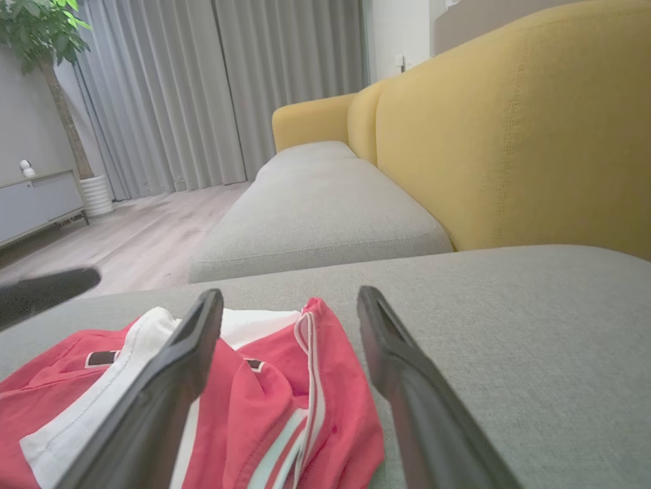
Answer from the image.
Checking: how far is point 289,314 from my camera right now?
Around 1 foot.
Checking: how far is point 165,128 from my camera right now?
Around 12 feet.
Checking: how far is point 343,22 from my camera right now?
Around 11 feet.
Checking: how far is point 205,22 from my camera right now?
Around 11 feet.
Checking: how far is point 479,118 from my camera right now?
Around 2 feet.
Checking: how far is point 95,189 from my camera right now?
Around 10 feet.
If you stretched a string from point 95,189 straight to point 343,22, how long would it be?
Around 10 feet.
